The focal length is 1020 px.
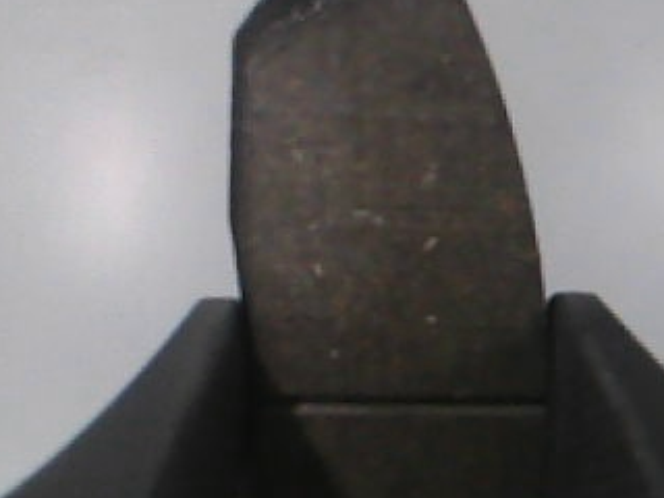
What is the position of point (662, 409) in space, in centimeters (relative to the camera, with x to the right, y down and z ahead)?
(3.2, 1.6, 10.2)

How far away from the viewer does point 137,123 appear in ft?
5.456

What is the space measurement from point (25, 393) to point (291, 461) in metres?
1.255

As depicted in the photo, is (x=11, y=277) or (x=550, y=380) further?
(x=11, y=277)

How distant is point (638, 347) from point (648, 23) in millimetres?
1879

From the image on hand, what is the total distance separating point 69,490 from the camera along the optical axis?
0.093 meters

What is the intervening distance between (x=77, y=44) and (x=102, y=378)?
72.7 centimetres

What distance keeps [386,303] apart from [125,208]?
1440 millimetres

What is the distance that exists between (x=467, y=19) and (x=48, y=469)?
3.39 inches

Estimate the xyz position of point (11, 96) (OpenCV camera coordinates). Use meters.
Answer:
(-0.529, -0.254, 1.717)

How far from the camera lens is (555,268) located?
1444 mm

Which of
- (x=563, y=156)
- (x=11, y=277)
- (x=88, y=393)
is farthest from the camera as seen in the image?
(x=563, y=156)

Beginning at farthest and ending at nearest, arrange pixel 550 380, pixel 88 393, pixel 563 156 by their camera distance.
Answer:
pixel 563 156 → pixel 88 393 → pixel 550 380

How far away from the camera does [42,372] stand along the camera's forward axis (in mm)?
1339

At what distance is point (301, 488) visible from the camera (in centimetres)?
13.1

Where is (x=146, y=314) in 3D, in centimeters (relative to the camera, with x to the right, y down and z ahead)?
(-24.4, 8.4, 139.5)

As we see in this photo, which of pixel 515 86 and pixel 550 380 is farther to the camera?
pixel 515 86

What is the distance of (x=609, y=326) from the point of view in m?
0.122

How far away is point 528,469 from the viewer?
0.429 feet

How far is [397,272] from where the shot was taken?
0.419 ft

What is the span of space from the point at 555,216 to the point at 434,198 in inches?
55.98

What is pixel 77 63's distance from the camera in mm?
1772
